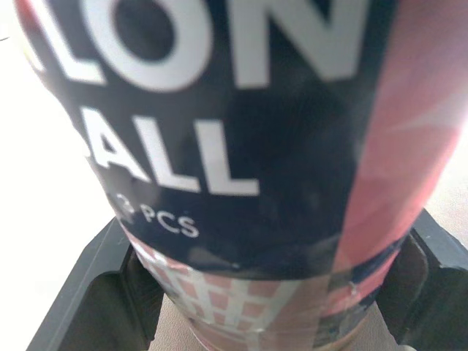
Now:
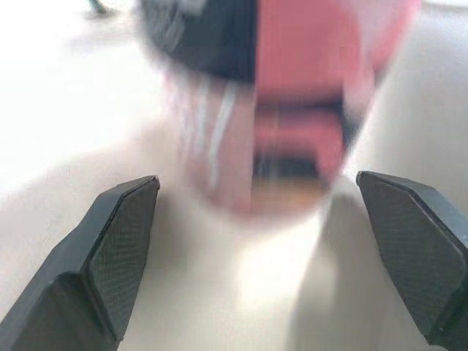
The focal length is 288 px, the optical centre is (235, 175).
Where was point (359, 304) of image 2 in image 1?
out of view
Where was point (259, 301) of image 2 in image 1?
out of view
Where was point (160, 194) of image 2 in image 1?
hidden
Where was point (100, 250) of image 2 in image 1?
on the gripper
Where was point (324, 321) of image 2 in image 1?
out of view
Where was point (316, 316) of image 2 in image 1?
out of view
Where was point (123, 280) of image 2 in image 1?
on the gripper
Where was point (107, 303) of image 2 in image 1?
on the gripper
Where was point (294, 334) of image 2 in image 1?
out of view
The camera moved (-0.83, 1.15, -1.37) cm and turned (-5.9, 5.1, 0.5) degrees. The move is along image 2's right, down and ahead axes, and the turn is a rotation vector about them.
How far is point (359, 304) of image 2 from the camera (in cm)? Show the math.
In image 1: out of view, so can't triangulate
Estimated depth ≈ 8.4 cm
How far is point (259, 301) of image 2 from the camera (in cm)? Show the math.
In image 1: out of view, so can't triangulate
Estimated depth ≈ 8.6 cm
